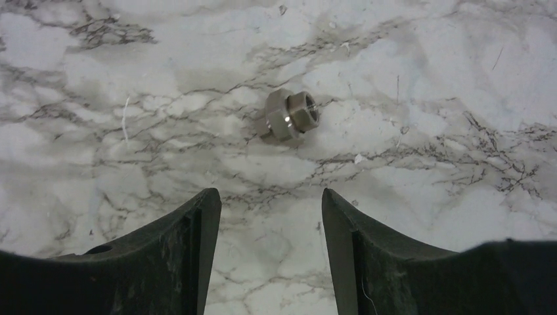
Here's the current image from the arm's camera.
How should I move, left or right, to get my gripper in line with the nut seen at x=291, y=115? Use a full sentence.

With the gripper as reference, the nut seen at x=291, y=115 sits to the right.

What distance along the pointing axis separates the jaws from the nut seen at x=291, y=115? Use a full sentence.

Moving straight along its axis, the tool tip reaches the level of the nut seen at x=291, y=115 after 6.6 cm.

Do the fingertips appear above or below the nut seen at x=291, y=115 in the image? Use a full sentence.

In the image, the fingertips are below the nut seen at x=291, y=115.

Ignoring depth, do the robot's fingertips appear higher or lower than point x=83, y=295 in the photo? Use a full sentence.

The robot's fingertips are higher in the photo.

